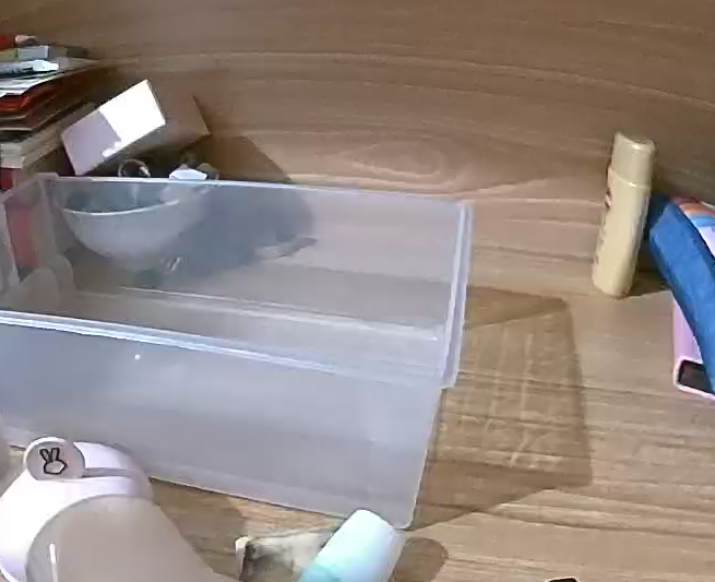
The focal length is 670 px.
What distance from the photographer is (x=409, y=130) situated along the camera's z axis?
445 millimetres

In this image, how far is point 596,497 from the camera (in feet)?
0.86

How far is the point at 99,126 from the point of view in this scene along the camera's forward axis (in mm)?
393

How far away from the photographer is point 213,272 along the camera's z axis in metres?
0.39

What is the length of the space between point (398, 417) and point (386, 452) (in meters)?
0.02

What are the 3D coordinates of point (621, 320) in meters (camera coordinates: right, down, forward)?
(0.164, 0.013, 0.395)

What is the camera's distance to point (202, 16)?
16.76 inches

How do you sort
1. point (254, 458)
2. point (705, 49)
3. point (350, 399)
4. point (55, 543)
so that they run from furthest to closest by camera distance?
point (705, 49) > point (254, 458) > point (350, 399) > point (55, 543)

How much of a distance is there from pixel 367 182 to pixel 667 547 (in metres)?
0.31

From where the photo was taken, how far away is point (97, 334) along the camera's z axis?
222mm

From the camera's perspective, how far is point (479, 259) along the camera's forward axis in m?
0.46

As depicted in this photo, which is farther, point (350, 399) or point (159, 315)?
point (159, 315)

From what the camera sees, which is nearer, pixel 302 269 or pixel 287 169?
pixel 302 269

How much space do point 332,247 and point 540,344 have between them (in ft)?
0.41

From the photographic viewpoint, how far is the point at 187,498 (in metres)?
0.25

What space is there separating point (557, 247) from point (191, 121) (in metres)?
0.26

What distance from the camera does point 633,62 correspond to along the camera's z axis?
0.40 m

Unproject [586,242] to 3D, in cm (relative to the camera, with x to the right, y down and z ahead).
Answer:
(16.3, -3.7, 45.9)

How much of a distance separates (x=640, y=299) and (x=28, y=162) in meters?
0.40

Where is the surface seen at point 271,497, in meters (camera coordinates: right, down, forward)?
(-0.032, 0.079, 0.248)

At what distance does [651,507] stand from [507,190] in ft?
0.83

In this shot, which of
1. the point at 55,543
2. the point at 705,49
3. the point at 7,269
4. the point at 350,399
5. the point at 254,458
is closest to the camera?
the point at 55,543

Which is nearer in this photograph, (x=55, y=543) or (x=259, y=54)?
(x=55, y=543)
